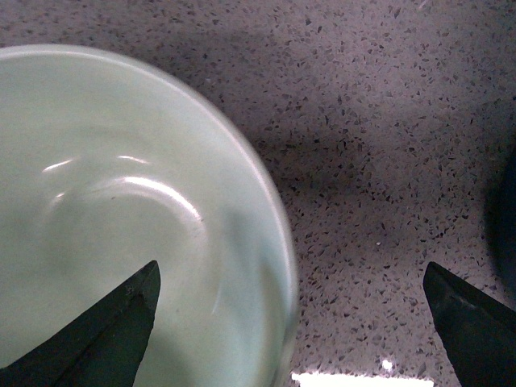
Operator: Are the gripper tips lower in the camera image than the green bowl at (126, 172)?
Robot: Yes.
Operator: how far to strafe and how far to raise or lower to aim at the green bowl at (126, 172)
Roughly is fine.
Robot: 0.06 m left and 0.01 m up.
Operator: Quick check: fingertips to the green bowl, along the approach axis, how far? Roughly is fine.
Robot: 0.04 m.
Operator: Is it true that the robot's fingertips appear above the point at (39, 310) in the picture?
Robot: Yes.
